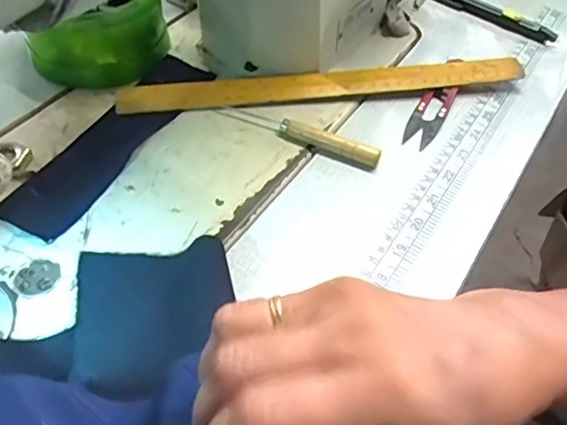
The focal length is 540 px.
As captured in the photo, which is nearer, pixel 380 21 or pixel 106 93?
pixel 106 93

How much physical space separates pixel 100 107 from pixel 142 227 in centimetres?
11.2

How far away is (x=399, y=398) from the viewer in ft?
0.468

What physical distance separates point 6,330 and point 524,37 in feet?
1.492

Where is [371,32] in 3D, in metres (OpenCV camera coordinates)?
(0.075, -0.153, 0.458)

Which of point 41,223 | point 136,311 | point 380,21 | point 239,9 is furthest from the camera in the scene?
point 380,21

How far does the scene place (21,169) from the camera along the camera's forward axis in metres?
0.341

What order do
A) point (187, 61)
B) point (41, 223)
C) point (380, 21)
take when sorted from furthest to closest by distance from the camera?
point (380, 21) > point (187, 61) > point (41, 223)

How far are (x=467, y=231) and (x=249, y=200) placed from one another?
0.458 feet

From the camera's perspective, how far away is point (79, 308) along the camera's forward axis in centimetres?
28.6

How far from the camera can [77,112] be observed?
383 millimetres

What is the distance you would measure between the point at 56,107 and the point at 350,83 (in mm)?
211

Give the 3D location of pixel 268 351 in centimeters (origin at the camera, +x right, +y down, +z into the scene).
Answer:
(-0.5, 4.2, 16.0)

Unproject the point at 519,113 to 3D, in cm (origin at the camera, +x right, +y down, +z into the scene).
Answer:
(18.7, -7.8, 41.7)

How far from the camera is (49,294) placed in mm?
293

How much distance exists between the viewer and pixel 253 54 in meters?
0.402

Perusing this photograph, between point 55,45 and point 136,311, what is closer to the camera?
point 136,311

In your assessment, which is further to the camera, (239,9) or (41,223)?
(239,9)

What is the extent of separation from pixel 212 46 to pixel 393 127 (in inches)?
6.09

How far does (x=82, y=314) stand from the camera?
28.4 cm

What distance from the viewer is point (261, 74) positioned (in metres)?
0.411

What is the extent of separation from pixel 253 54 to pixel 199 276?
19.0cm

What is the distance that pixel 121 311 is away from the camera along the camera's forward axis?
0.935 feet
